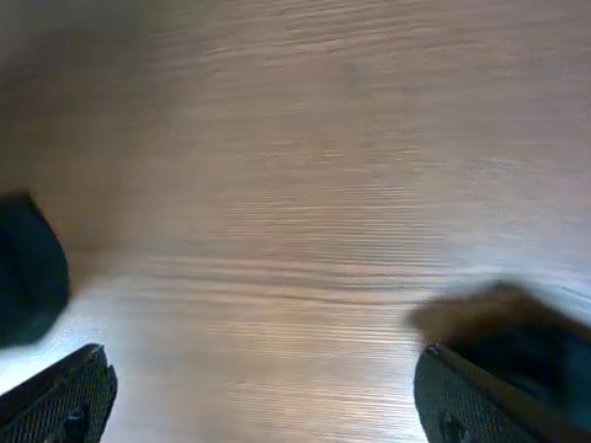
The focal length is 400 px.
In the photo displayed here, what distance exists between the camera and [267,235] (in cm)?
29.1

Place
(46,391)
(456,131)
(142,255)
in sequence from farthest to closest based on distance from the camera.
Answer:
1. (142,255)
2. (456,131)
3. (46,391)

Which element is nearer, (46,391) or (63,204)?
(46,391)

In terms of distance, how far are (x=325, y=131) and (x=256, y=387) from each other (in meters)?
0.20

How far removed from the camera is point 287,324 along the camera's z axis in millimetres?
294

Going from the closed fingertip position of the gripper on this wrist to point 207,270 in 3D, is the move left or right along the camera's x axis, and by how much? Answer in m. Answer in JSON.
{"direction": "left", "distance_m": 0.059}

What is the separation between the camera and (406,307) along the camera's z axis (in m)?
0.28

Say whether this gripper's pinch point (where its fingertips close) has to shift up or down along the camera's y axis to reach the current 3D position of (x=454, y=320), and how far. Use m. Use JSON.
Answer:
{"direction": "down", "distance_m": 0.033}

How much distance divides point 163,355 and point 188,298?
52 millimetres

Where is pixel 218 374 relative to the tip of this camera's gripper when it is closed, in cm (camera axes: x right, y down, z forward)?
(-5.2, 8.4, 21.0)

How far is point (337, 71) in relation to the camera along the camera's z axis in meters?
0.28

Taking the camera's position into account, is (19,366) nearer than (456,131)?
No

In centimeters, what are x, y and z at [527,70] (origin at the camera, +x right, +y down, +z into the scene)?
(14.5, -9.5, 26.2)

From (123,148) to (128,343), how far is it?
6.17 inches

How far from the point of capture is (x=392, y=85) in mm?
272

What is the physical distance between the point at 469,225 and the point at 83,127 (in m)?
0.29

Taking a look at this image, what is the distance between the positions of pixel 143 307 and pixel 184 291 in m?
0.04

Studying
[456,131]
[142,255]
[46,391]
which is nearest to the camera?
[46,391]

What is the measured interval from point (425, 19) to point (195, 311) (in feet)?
0.86

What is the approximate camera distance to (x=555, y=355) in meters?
0.23

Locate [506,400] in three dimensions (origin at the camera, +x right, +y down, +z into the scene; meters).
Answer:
(0.034, 0.029, 0.068)

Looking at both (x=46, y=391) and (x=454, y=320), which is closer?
(x=46, y=391)

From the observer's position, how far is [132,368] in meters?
0.31

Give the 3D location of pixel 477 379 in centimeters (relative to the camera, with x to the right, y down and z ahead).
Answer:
(3.3, 2.9, 7.5)

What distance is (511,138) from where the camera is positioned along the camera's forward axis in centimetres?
26.6

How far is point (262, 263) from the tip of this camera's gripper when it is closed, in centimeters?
19.9

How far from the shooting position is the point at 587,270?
266mm
